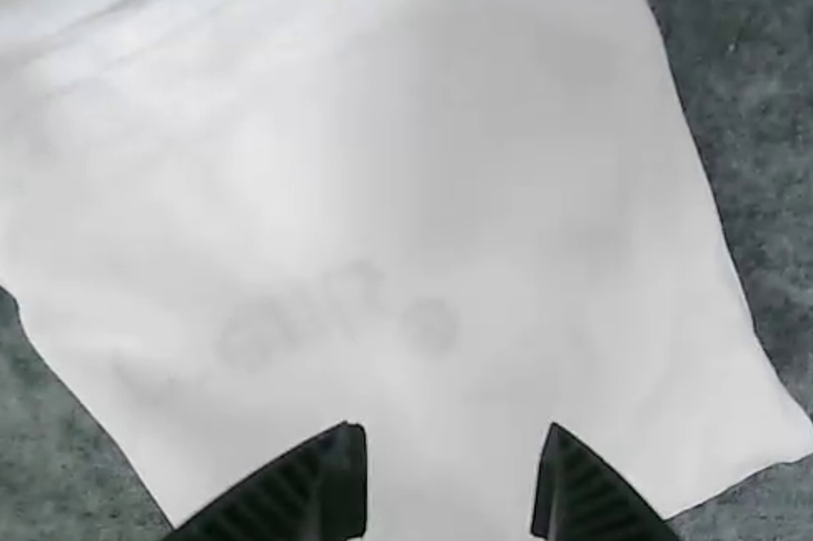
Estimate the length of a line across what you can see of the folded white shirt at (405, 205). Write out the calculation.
Physical span: about 15.6 cm
Edge pixels: (37, 350), (678, 99)
Span in the image = sqrt((678 - 37)^2 + (350 - 99)^2) = 688 px
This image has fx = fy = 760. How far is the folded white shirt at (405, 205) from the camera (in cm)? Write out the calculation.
Depth = focal length * physical span / span in the image = 760 * 15.6 / 688 = 17.2 cm
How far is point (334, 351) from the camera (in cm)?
18.0
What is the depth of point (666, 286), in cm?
17.4
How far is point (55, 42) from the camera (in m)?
0.16
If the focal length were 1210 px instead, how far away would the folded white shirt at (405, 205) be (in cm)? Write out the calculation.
Depth = focal length * physical span / span in the image = 1210 * 15.6 / 688 = 27.4 cm
